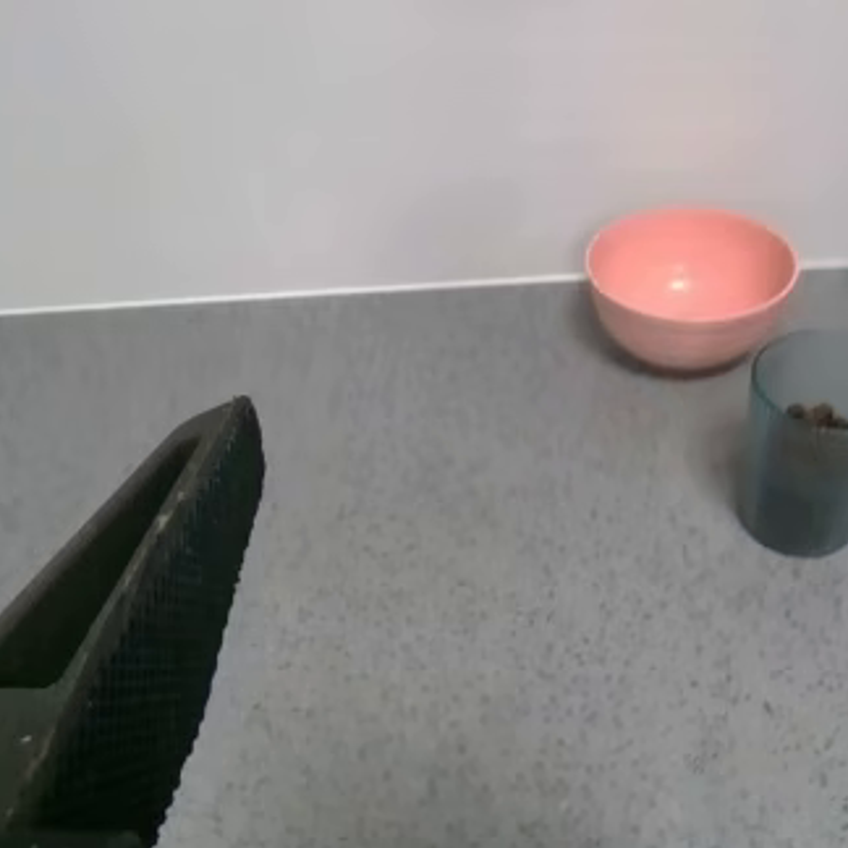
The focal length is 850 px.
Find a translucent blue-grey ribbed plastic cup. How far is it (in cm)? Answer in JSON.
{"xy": [815, 467], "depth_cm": 43.2}
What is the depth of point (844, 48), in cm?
59.3
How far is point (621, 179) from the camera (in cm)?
65.4
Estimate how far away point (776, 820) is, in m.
0.386
